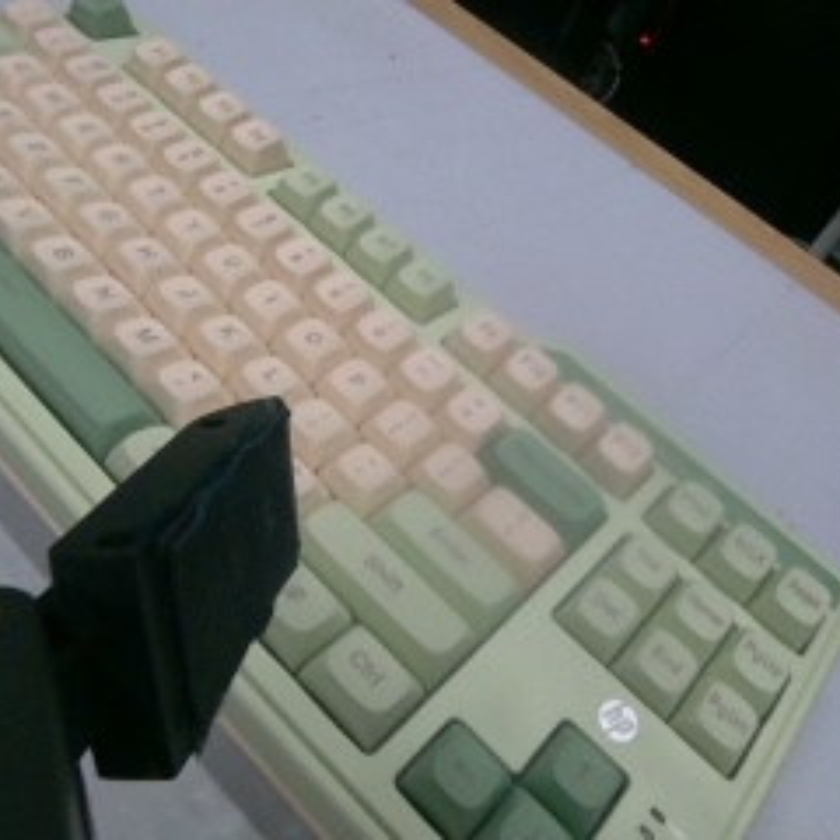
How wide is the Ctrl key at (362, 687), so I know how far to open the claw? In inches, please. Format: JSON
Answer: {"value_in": 0.8}
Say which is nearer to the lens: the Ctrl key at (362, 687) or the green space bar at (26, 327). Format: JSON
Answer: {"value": "Ctrl key"}
